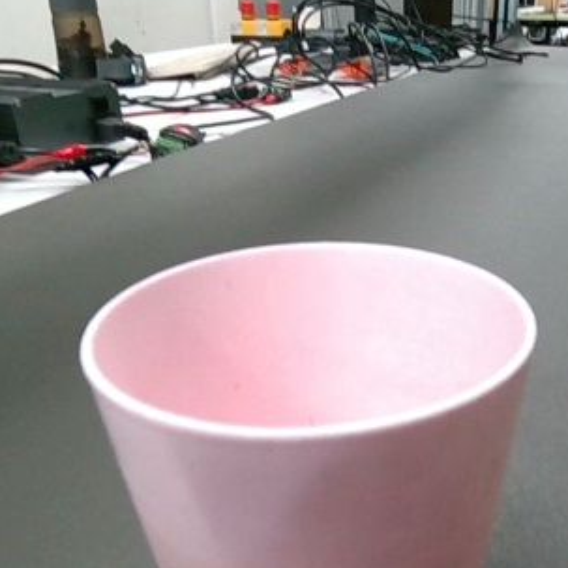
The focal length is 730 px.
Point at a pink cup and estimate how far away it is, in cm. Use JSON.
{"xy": [308, 402], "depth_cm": 16.4}
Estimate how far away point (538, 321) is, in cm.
32.0
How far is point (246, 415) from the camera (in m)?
0.158
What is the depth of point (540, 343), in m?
0.299
